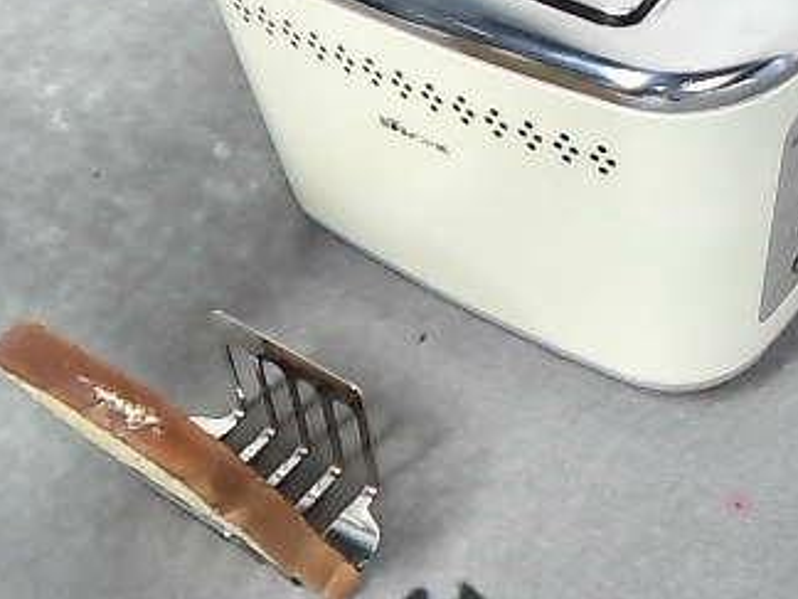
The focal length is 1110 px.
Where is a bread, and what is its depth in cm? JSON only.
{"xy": [87, 393], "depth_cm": 33.5}
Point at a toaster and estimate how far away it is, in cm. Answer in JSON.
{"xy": [567, 57], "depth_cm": 33.1}
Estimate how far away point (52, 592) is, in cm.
46.7
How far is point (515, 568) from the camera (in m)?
0.442
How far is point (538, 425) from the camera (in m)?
0.474
